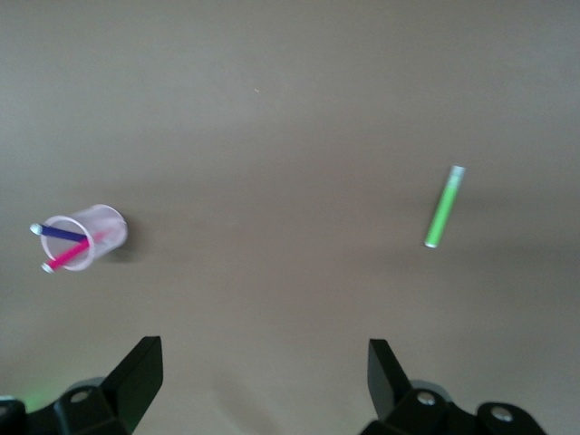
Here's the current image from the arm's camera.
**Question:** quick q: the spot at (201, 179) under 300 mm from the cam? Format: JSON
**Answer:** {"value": false}

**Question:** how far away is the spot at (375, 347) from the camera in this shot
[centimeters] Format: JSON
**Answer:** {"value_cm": 13.8}

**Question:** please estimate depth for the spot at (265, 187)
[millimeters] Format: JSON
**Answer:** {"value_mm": 583}

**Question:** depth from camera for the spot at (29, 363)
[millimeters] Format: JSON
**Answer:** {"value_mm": 768}

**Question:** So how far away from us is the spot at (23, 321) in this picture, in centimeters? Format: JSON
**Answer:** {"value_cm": 74.0}

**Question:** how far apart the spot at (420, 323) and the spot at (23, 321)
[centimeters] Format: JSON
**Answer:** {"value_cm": 80.7}

